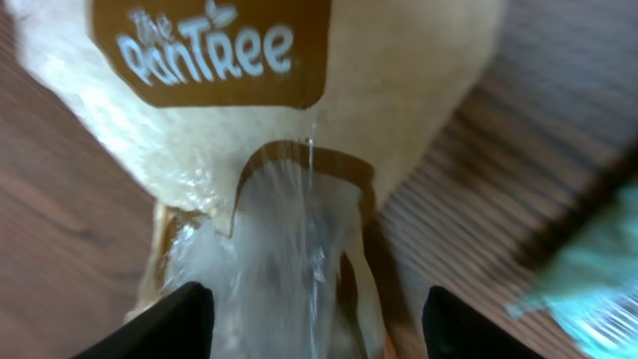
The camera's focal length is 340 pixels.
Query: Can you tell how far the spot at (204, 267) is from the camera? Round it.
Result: ~16 centimetres.
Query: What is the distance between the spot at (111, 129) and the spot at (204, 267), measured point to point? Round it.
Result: ~8 centimetres.
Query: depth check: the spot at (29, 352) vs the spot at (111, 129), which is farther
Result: The spot at (29, 352).
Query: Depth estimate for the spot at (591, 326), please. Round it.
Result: ~11 centimetres.
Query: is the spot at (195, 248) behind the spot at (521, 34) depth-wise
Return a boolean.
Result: True
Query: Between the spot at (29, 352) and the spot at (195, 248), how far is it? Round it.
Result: ~20 centimetres.
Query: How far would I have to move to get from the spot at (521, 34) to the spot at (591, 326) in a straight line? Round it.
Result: ~9 centimetres.
